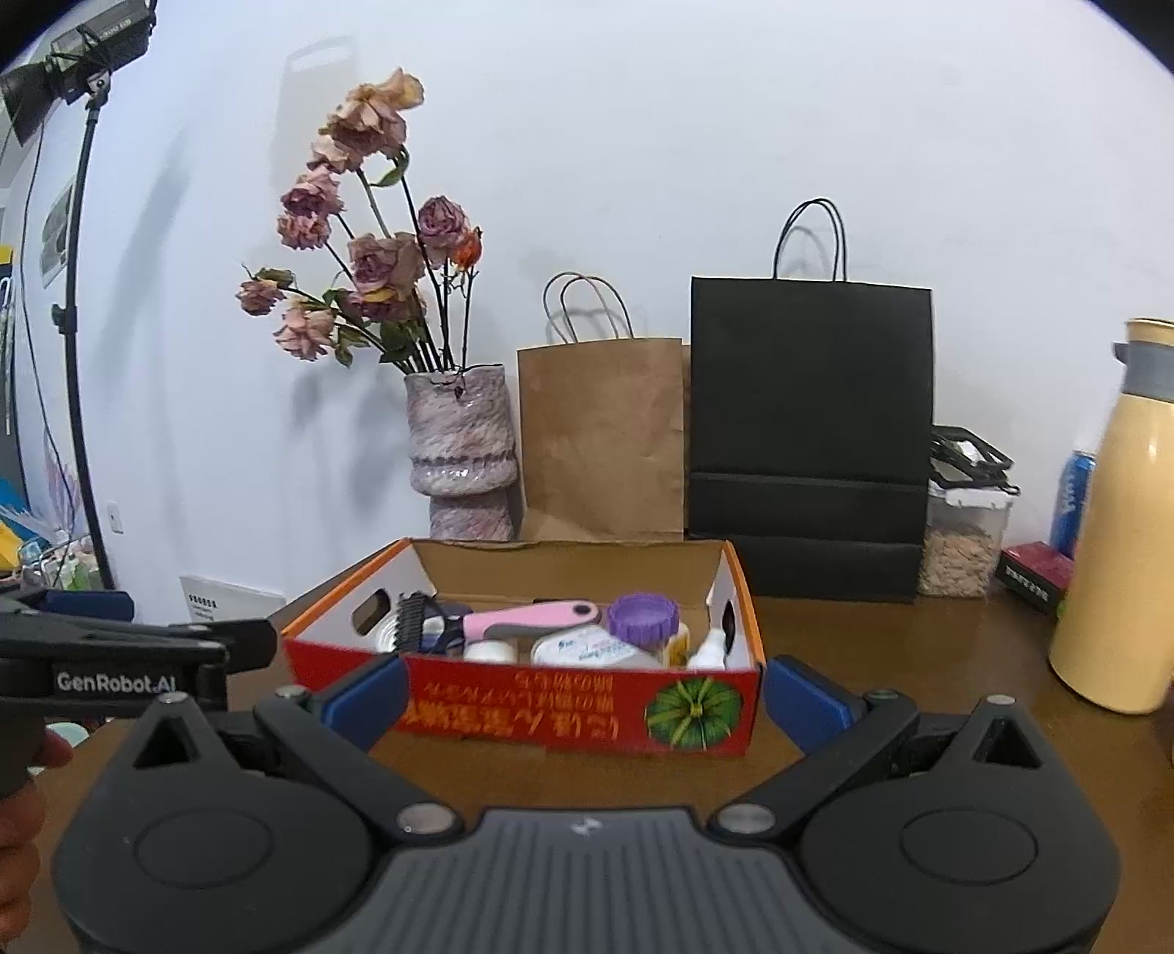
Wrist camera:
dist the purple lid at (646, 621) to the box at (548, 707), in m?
0.101m

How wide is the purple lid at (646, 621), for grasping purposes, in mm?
52mm

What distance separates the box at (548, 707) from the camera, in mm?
323mm

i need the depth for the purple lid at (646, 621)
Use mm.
386mm

